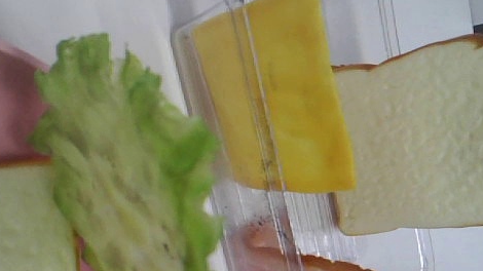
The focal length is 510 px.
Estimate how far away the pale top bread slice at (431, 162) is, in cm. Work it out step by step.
True size: about 10.1 cm
Edges: (431, 45), (431, 227)
Size in pixels = 227 - 45 = 182 px
Distance = focal length * true size / size in pixels = 510 * 10.1 / 182 = 28.3 cm
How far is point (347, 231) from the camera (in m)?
0.330
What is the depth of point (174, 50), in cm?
24.6
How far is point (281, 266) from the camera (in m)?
0.239
